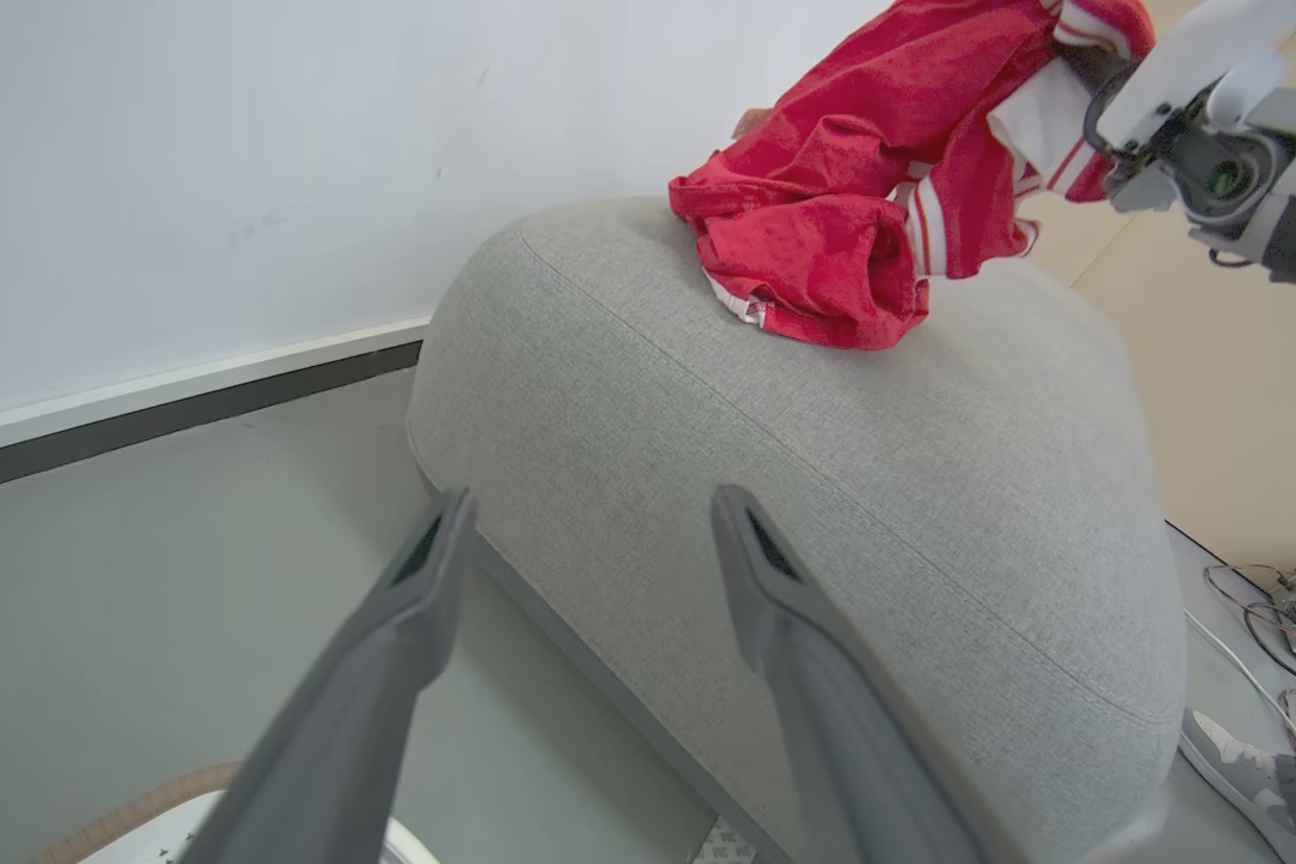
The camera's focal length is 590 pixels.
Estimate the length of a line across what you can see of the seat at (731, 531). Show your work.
True span ≈ 53.1 cm
Edges: (421, 474), (1182, 614)
Span in pixels = √((1182 - 421)² + (614 - 474)²) = 774 px
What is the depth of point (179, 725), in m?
0.411
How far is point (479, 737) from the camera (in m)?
0.479
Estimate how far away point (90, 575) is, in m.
0.461
